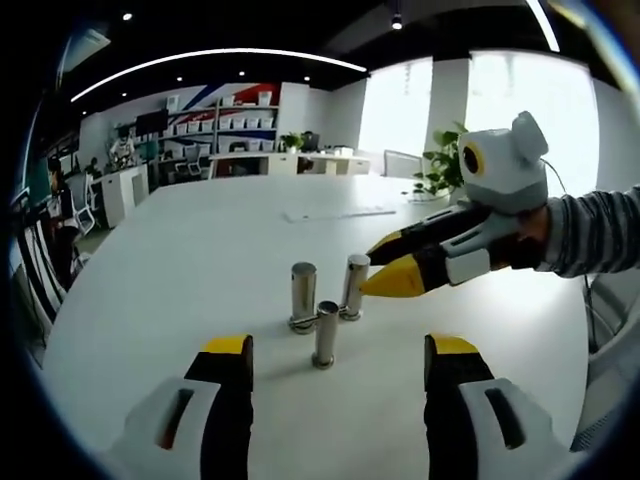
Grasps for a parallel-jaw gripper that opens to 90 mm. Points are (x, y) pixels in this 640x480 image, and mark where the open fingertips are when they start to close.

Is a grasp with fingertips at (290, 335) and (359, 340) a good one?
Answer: Yes

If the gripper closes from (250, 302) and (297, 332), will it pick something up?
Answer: No

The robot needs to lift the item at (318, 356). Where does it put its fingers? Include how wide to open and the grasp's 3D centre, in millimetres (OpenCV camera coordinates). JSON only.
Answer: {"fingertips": [[303, 338], [346, 335]], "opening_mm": 31, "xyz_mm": [-6, 66, 140]}

